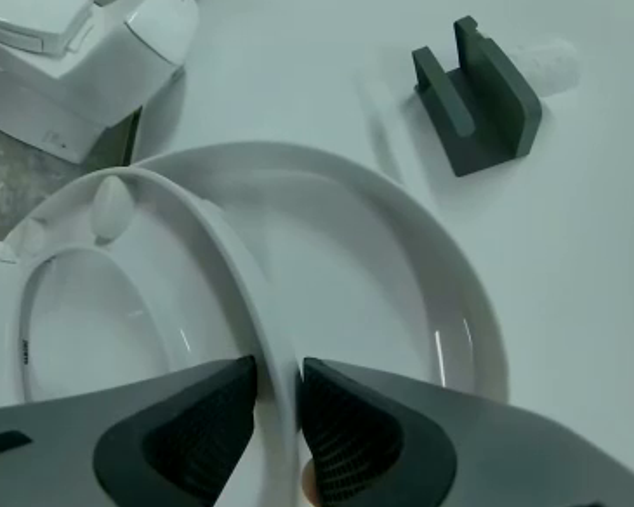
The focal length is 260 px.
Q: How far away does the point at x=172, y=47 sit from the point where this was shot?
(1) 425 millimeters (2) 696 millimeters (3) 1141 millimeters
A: 1
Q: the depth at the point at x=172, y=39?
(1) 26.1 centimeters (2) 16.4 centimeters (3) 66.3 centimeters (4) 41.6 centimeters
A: 4
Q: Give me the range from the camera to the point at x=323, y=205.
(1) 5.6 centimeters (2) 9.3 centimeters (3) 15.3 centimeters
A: 3
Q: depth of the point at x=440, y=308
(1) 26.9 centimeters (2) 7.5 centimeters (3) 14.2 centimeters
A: 3
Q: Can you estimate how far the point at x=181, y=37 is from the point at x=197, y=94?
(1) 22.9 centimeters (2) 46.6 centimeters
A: 1
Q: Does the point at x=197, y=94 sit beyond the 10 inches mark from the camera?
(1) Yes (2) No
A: 1
